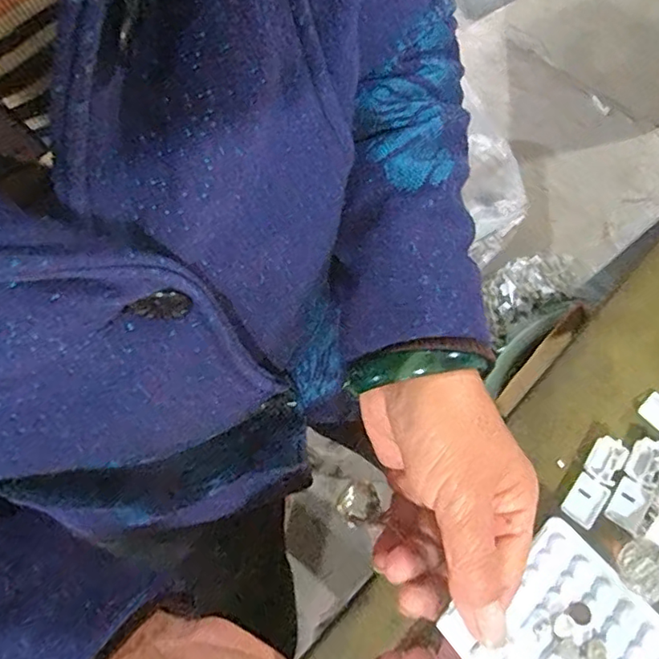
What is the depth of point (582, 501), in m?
0.324
